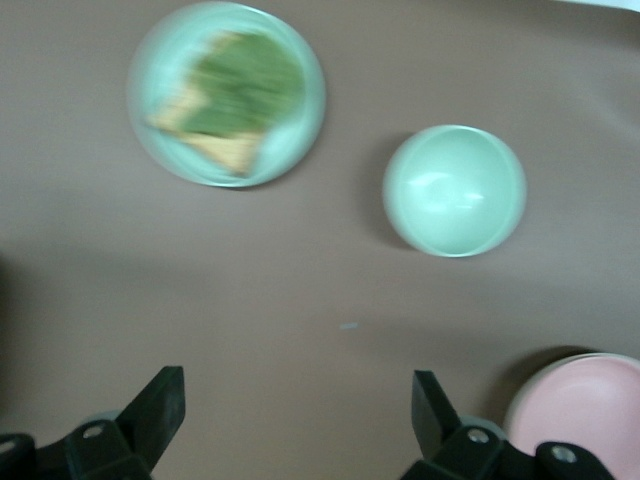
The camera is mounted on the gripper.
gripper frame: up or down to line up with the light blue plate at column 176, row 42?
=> up
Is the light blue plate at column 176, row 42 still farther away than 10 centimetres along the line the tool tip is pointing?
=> Yep.
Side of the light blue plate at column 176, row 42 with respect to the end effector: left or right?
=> left
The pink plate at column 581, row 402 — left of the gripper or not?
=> Nope.
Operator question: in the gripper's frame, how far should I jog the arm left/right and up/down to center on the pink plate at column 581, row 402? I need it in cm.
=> 30.6 right, 14.3 down
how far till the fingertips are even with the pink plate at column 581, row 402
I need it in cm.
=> 26.5
